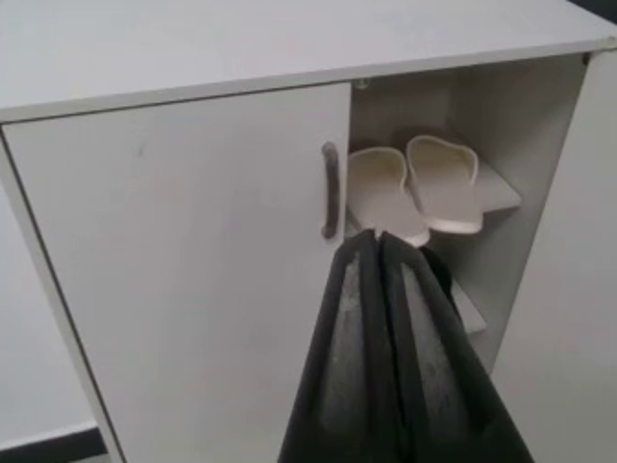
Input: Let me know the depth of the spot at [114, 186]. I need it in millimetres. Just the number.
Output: 438
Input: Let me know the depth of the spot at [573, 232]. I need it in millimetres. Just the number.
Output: 616
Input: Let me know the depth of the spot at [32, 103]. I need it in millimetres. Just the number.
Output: 386
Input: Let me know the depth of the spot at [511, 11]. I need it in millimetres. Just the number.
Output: 537
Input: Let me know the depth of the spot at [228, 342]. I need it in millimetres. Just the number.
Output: 572
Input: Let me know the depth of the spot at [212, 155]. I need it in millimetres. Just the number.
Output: 448
